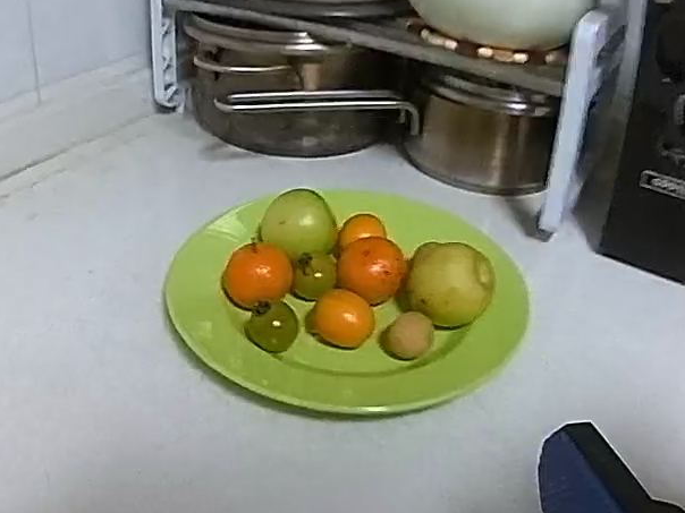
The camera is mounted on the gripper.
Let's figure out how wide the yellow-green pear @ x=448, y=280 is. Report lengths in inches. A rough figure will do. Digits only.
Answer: 2
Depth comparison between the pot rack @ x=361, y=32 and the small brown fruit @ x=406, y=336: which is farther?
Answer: pot rack
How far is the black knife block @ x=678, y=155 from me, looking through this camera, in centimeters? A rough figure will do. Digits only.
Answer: 42
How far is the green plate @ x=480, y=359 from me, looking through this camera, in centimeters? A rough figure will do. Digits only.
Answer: 37
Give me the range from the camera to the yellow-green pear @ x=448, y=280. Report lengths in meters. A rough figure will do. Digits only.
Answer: 0.39
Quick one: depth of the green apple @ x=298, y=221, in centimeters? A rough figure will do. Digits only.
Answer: 44
